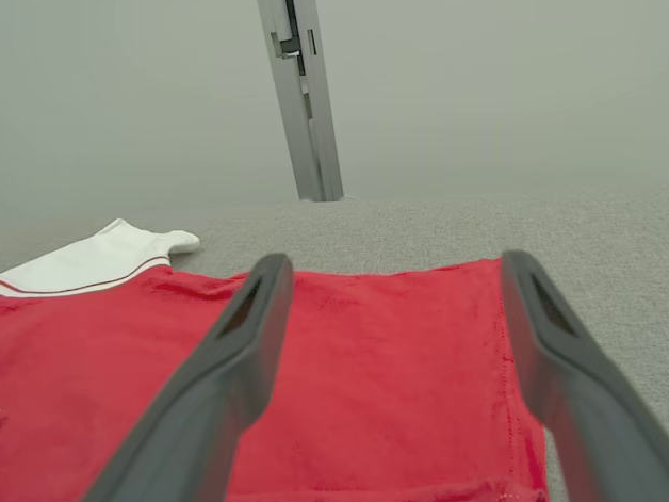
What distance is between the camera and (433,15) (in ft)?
2.276

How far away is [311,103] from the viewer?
2.601 ft

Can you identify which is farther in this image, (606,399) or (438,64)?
(438,64)

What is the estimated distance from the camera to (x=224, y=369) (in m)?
0.081

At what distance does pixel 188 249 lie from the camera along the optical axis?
464 mm

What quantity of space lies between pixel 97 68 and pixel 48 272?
494 millimetres

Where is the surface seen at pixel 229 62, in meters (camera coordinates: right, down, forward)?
(-0.155, -0.281, 0.781)

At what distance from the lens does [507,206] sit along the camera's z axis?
0.474 meters

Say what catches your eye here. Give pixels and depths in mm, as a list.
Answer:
- garment (357, 376): 305 mm

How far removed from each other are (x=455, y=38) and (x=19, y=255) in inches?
22.95

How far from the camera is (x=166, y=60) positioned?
0.798m

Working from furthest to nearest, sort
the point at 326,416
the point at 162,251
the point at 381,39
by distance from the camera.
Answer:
the point at 381,39
the point at 162,251
the point at 326,416

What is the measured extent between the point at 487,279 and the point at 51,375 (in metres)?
0.283

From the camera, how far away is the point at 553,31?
0.675 meters

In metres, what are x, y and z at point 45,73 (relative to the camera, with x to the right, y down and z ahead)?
(-0.456, -0.282, 0.845)

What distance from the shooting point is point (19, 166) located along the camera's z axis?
0.945 meters

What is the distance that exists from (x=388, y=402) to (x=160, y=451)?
23.1 centimetres

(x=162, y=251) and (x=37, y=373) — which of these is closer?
(x=37, y=373)
